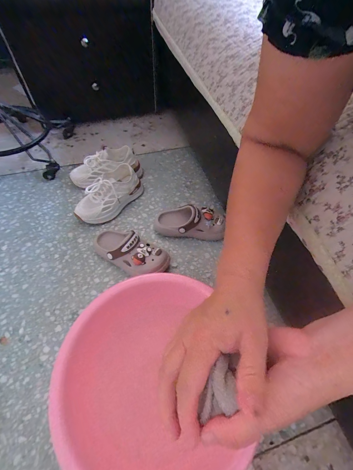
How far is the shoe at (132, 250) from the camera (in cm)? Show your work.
Edges: (100, 233), (162, 272)
Actual size across the line of sight ≈ 19.0 cm
Apparent size = sqrt((162 - 100)^2 + (272 - 233)^2) = 73 px
Focal length ≈ 220 px
Depth = focal length * actual size / apparent size = 220 * 19.0 / 73 = 57.3 cm
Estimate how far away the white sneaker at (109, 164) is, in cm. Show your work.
Edges: (69, 174), (139, 161)
Actual size across the line of sight ≈ 23.8 cm
Apparent size = sqrt((139 - 69)^2 + (174 - 161)^2) = 71 px
Depth = focal length * actual size / apparent size = 220 * 23.8 / 71 = 73.7 cm
